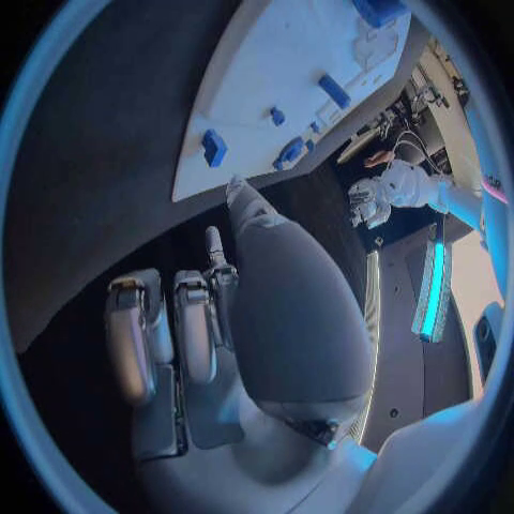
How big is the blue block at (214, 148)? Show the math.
Real size ≈ 3.0 cm
Opposite edges: (211, 130), (218, 165)
Apparent size = √((218 − 211)² + (165 − 130)²) = 36 px
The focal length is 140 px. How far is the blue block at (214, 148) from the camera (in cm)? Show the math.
Depth = focal length × real size / apparent size = 140 × 3.0 / 36 = 11.7 cm
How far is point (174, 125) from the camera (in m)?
0.094
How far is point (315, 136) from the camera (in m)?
0.298
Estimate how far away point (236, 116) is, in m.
0.107
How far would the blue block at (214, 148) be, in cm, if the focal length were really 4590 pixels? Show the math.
Depth = focal length × real size / apparent size = 4590 × 3.0 / 36 = 382.5 cm
